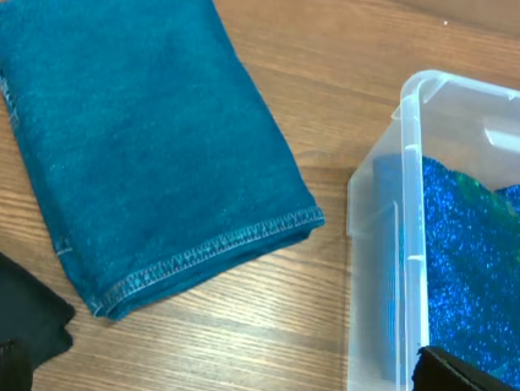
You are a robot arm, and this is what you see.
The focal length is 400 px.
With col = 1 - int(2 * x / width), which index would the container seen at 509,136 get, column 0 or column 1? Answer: column 0
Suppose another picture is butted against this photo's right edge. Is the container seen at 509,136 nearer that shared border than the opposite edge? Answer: yes
